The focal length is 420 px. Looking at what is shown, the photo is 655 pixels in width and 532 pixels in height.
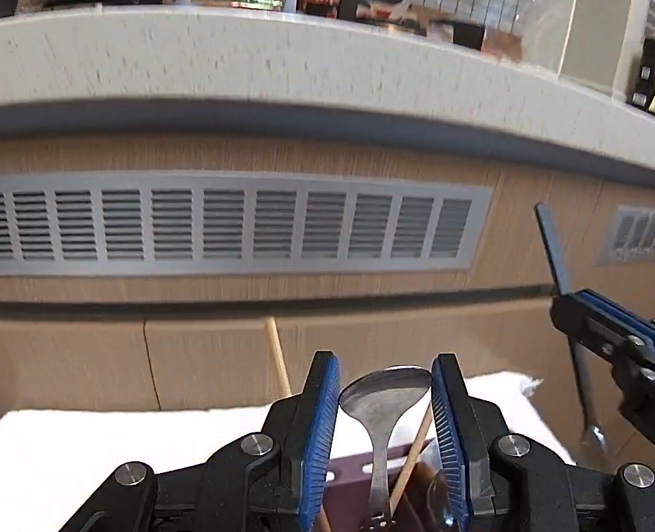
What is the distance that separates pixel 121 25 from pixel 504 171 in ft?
1.030

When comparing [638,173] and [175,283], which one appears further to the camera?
[638,173]

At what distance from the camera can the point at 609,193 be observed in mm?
383

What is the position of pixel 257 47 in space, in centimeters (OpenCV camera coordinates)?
(-4.4, -12.6, 22.1)

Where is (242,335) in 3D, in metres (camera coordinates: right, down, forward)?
(-0.073, 0.059, 0.355)

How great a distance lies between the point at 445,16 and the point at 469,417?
3.018ft

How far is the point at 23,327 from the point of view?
296 mm

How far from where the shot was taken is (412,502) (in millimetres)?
224

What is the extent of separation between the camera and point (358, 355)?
1.308 feet

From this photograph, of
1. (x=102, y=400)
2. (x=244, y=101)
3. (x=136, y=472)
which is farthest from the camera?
(x=102, y=400)

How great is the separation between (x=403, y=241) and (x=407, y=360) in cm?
13.9

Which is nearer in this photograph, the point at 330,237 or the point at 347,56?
the point at 347,56

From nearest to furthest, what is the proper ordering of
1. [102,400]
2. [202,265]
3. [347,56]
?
[347,56] < [202,265] < [102,400]

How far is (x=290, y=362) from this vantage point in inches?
15.09

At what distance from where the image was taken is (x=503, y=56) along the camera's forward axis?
2.758 feet

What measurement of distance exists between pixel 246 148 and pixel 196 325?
6.13 inches

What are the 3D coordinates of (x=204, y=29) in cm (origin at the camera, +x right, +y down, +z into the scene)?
(-7.4, -13.3, 20.8)

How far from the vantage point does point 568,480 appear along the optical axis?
61mm

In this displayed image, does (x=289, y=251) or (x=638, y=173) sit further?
(x=638, y=173)

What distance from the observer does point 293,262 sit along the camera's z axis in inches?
12.92

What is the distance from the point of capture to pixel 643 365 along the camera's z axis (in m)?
0.125

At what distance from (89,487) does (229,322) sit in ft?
0.636

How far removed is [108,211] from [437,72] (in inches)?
9.68
